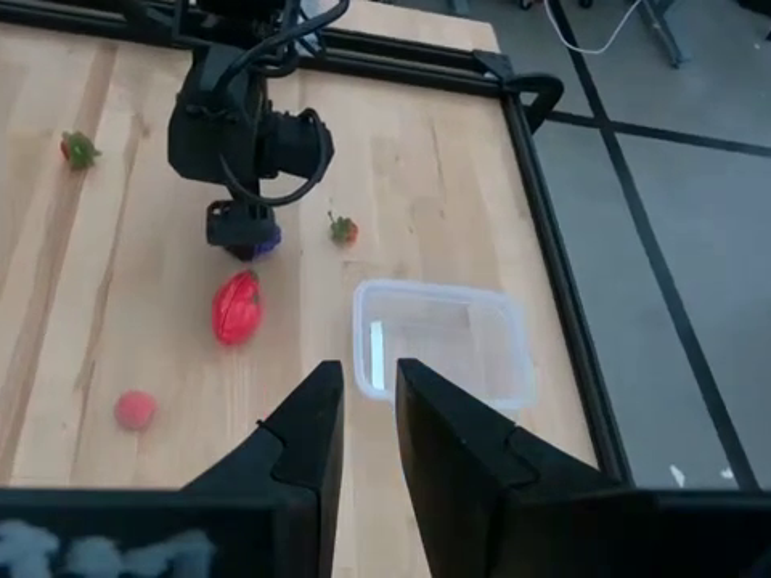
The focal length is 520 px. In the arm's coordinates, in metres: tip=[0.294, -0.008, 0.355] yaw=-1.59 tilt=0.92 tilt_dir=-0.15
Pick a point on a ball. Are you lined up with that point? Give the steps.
Ball: at (134, 407)
Going straight down, the gripper lands at: (250, 546)
Error right in the picture ≈ -0.108 m
Error up in the picture ≈ 0.104 m
Picture right, in the arm's axes = (cos(yaw), sin(yaw)) = (cos(-1.59), sin(-1.59)) = (-0.019, -1.000)
Picture up, in the arm's axes = (-sin(yaw), cos(yaw)) = (1.000, -0.019)
Move = error right × picture right + error up × picture up = -0.108 × (-0.019, -1.000) + 0.104 × (1.000, -0.019) = (0.106, 0.106) m
New position = tip + move = (0.294, -0.008) + (0.106, 0.106) = (0.400, 0.098) m
Distance to move = √(0.106² + 0.106²) = 0.150 m
Lined up (within 0.02 m)? 0.150 ≥ 0.02, so no
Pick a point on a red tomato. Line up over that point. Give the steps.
Red tomato: at (238, 297)
Going straight down, the gripper lands at: (250, 546)
Error right in the picture ≈ -0.028 m
Error up in the picture ≈ 0.202 m
Picture right, in the arm's axes = (cos(yaw), sin(yaw)) = (cos(-1.59), sin(-1.59)) = (-0.019, -1.000)
Picture up, in the arm's axes = (-sin(yaw), cos(yaw)) = (1.000, -0.019)
Move = error right × picture right + error up × picture up = -0.028 × (-0.019, -1.000) + 0.202 × (1.000, -0.019) = (0.203, 0.024) m
New position = tip + move = (0.294, -0.008) + (0.203, 0.024) = (0.497, 0.016) m
Distance to move = √(0.203² + 0.024²) = 0.204 m
Already lined up (within 0.02 m)? 0.204 ≥ 0.02, so no
